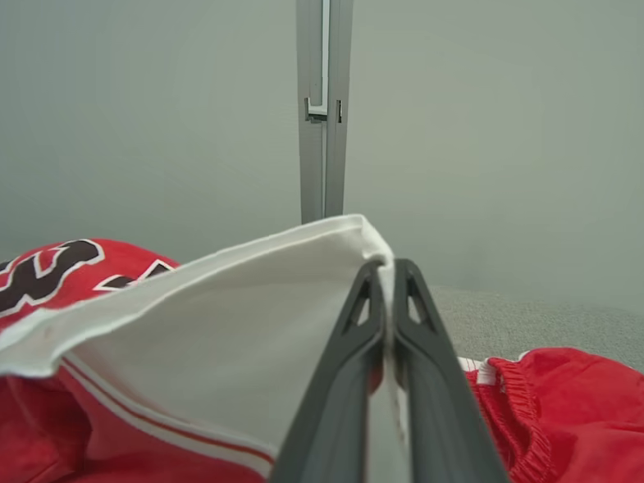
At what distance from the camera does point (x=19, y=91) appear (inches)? Its depth is about 20.7 in.
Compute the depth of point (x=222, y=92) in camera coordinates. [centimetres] Point (x=222, y=92) sits about 49.6 cm away.
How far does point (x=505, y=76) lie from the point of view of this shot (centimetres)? That's 49.6 cm.
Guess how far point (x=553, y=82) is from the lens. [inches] 19.4 in from the camera.
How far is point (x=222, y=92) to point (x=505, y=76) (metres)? About 0.357 m.
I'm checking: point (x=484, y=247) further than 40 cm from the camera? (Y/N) Y.
